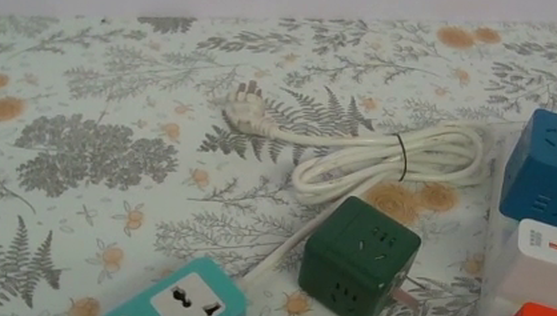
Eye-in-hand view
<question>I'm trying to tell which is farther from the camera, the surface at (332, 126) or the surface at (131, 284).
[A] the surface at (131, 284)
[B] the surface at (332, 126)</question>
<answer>B</answer>
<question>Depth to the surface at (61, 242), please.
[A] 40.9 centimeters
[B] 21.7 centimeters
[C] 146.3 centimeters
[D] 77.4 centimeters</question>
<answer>A</answer>
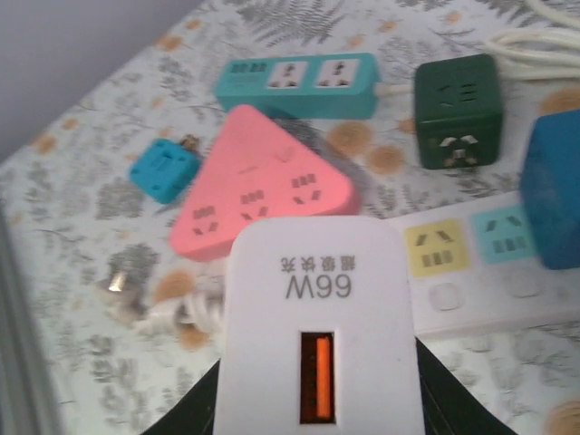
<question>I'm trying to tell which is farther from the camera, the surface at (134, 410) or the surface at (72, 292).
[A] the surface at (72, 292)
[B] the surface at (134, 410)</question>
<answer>A</answer>
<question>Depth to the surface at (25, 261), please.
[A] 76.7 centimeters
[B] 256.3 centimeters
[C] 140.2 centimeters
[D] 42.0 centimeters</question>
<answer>D</answer>
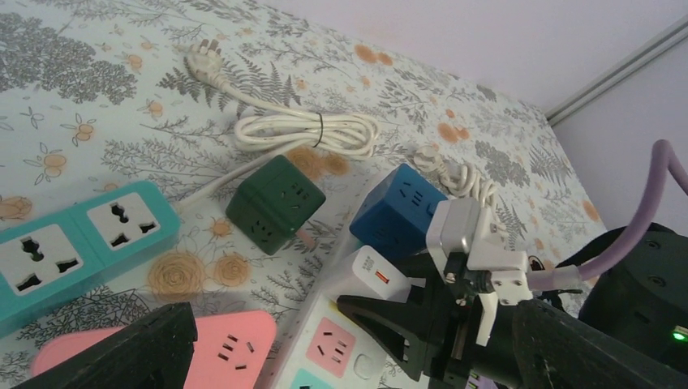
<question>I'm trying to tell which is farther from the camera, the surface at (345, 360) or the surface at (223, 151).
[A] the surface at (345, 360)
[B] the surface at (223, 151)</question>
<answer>B</answer>
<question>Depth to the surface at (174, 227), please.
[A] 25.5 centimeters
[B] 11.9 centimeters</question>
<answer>A</answer>
